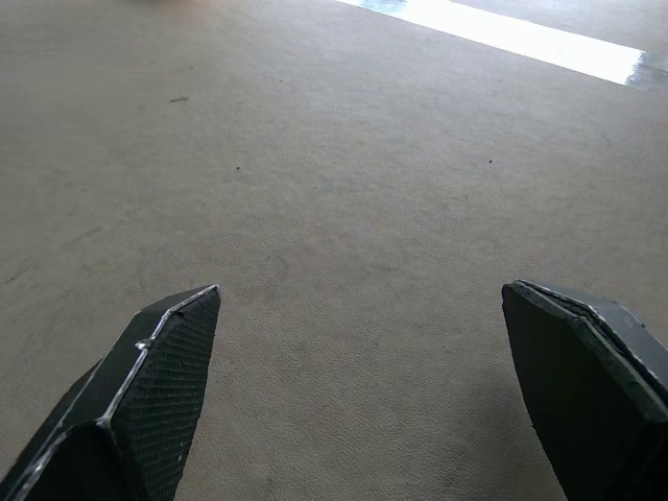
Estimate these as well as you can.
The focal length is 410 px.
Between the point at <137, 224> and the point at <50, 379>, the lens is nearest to the point at <50, 379>.
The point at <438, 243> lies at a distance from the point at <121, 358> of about 9.9 cm.
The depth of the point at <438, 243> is 13.3 cm.
